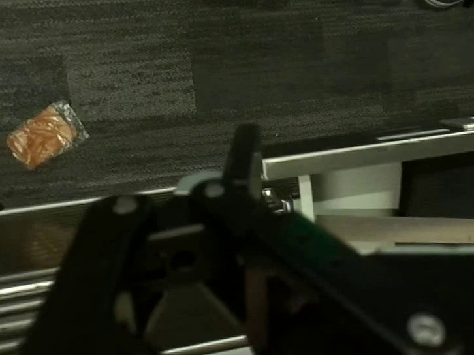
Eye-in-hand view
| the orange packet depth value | 1.26 meters. |
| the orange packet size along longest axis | 0.19 meters. |
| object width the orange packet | 0.12 meters. |
